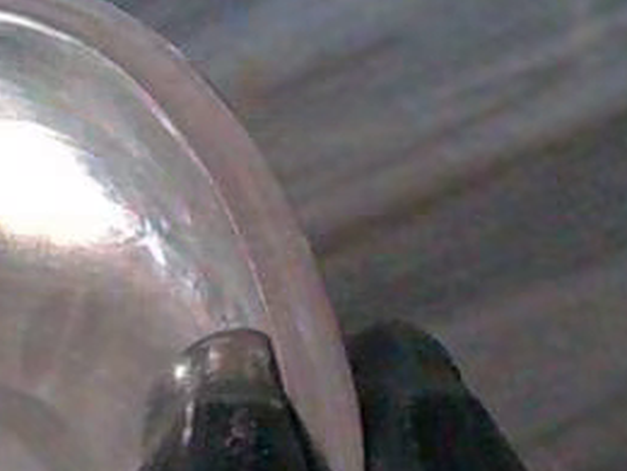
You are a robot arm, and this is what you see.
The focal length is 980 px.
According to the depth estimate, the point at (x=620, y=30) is 19.8 cm from the camera.
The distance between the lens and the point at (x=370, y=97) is 21.7 cm.
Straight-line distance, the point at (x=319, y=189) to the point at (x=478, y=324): 5.2 cm.
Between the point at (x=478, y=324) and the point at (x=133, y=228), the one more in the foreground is the point at (x=133, y=228).
